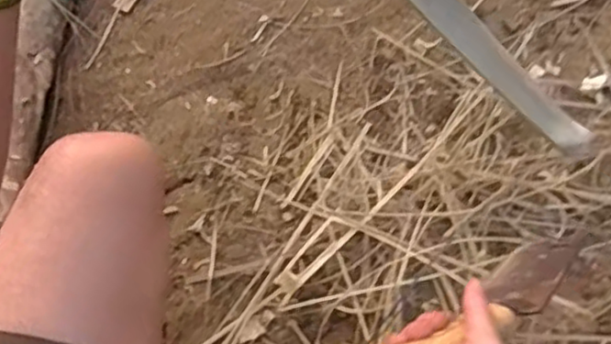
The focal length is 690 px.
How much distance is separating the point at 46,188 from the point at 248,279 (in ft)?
1.104

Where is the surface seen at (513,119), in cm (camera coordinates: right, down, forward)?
(28.2, -7.1, 93.0)

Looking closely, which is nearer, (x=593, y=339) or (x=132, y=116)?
(x=593, y=339)

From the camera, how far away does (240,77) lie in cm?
94.6

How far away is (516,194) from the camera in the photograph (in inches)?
33.02

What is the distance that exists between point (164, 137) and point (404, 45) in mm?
360

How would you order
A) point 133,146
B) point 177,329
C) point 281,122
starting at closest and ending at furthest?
point 133,146 → point 177,329 → point 281,122

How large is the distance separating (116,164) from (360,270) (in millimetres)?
371

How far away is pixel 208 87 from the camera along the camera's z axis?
3.082 ft

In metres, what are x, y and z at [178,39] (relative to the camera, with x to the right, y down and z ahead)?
(-0.180, -0.187, 0.969)

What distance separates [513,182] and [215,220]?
0.379 m

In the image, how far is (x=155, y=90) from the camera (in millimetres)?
936

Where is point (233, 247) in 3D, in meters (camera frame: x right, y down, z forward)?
(-0.090, 0.093, 0.853)

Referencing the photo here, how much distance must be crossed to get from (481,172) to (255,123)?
0.302 m

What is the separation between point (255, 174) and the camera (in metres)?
0.886

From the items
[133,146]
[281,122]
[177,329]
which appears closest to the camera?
[133,146]

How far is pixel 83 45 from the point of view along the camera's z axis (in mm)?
955

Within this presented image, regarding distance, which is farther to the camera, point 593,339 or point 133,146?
point 593,339

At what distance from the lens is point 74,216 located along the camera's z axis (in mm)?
536

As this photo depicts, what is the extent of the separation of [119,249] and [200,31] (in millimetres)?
508

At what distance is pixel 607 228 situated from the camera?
0.856 m

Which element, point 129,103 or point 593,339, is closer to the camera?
point 593,339

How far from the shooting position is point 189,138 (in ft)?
2.983
